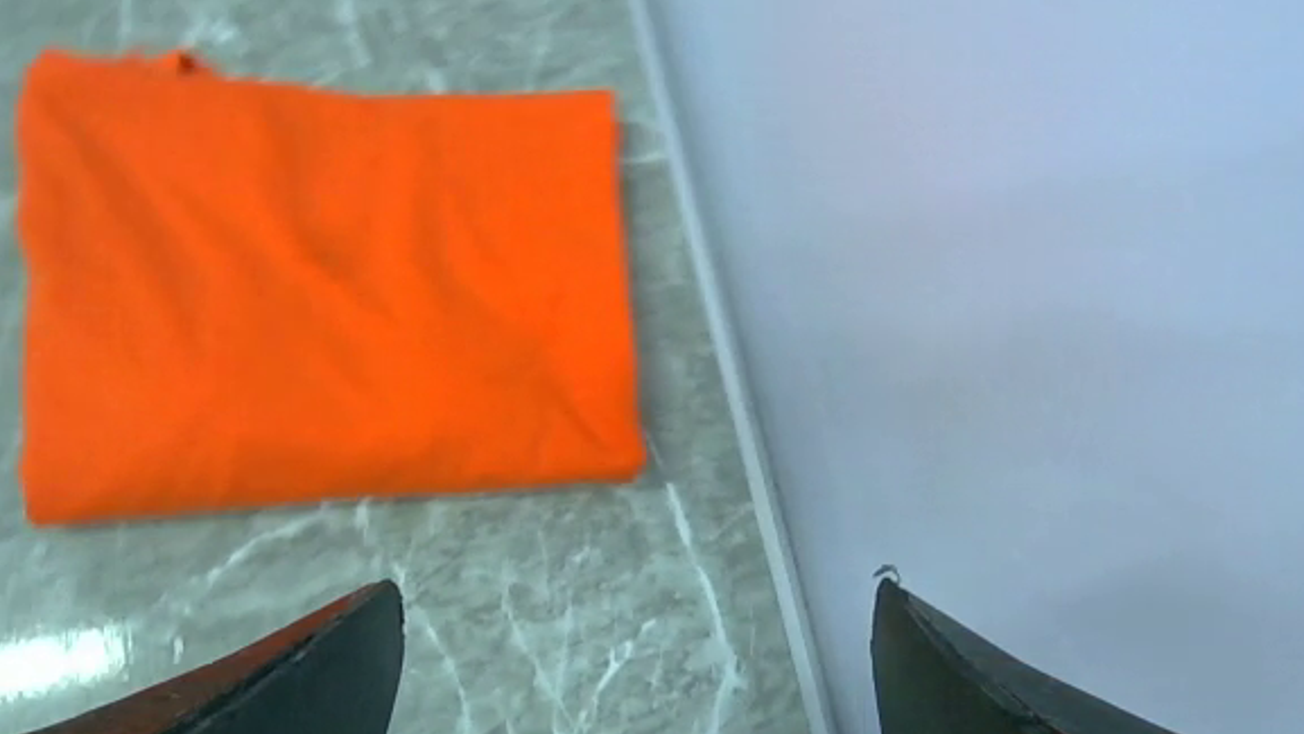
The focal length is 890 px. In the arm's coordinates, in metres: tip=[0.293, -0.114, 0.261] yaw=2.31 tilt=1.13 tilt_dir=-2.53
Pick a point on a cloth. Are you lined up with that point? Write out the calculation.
Cloth: at (308, 296)
Spot straight below the gripper: (508, 673)
Offset right in the picture ≈ -0.093 m
Offset up in the picture ≈ 0.150 m
Picture right, in the arm's axes = (cos(yaw), sin(yaw)) = (cos(2.31), sin(2.31)) = (-0.674, 0.739)
Picture up, in the arm's axes = (-sin(yaw), cos(yaw)) = (-0.739, -0.674)
Move = offset right × picture right + offset up × picture up = -0.093 × (-0.674, 0.739) + 0.150 × (-0.739, -0.674) = (-0.048, -0.170) m
Target = tip + move = (0.293, -0.114) + (-0.048, -0.170) = (0.245, -0.284) m
Length of the move = √((-0.048)² + (-0.170)²) = 0.177 m
Lined up (within 0.02 m)? 0.177 ≥ 0.02, so no
